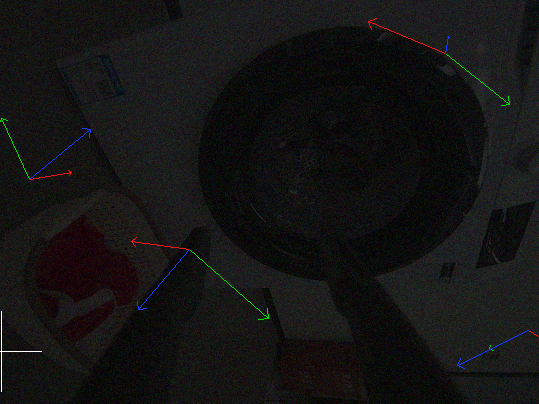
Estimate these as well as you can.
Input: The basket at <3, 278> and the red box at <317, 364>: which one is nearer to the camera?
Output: basket
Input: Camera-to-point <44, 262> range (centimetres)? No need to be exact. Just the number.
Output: 43
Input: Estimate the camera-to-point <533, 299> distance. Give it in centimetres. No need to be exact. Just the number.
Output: 115
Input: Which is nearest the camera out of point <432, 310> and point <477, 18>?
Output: point <477, 18>
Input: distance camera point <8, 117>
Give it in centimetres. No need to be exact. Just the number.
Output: 42
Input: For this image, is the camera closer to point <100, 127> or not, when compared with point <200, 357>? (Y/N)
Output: Y
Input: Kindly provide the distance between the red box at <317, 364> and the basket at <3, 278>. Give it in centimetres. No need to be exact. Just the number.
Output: 171
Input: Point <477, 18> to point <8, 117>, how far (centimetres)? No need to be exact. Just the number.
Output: 71
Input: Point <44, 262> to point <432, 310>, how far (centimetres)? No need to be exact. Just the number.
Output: 149
